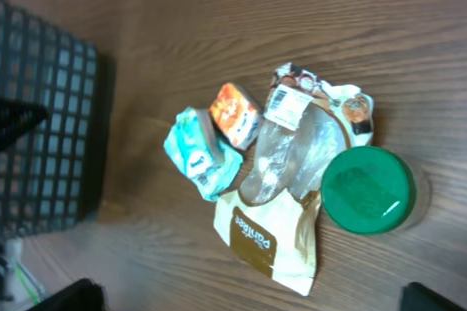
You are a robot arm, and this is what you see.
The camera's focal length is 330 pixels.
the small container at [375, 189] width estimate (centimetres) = 6.2
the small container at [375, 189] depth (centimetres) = 23.1
